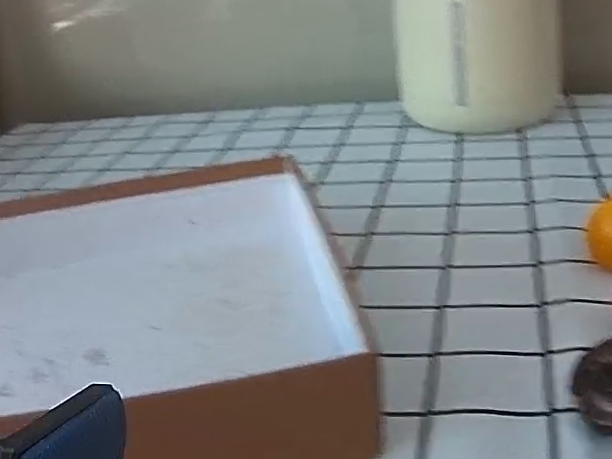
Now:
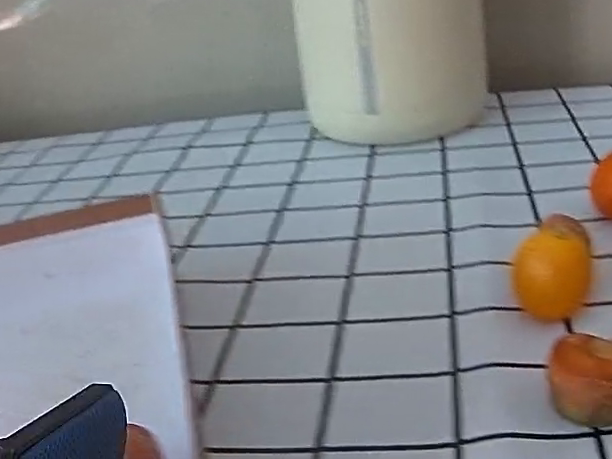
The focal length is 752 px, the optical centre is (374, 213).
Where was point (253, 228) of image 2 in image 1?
[362, 194]
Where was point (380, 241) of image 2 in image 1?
[473, 208]
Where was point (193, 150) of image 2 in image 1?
[298, 131]
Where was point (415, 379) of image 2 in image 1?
[510, 308]
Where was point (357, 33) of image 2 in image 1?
[452, 34]
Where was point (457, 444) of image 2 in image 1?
[545, 353]
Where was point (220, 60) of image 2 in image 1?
[318, 53]
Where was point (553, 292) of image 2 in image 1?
out of view
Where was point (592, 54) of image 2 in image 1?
out of view
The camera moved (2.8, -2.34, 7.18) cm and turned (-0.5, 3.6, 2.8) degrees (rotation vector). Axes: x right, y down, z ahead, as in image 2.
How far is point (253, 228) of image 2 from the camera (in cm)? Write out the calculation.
In image 1: (362, 194)
Lens distortion: small
Corrected for the turn = (362, 194) rotated by (0.5, -3.6, -2.8) degrees = (314, 189)
Disparity in x = 314 - 253 = 61 px
Pixels from centre = 314 - 374 = -60 px
Depth = (focal length * move right - pixels from centre * move ahead) / disparity = (752 * 2.8 - (-60) * 7.18) / 61 = (2105.6 - (-430.8)) / 61 = 2536.4 / 61 = 41.6 cm
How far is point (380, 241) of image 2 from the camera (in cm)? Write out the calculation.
In image 1: (473, 208)
Lens distortion: small
Corrected for the turn = (473, 208) rotated by (0.5, -3.6, -2.8) degrees = (425, 198)
Disparity in x = 425 - 380 = 45 px
Pixels from centre = 425 - 374 = 51 px
Depth = (focal length * move right - pixels from centre * move ahead) / disparity = (752 * 2.8 - 51 * 7.18) / 45 = (2105.6 - 366.18) / 45 = 1739.42 / 45 = 38.7 cm
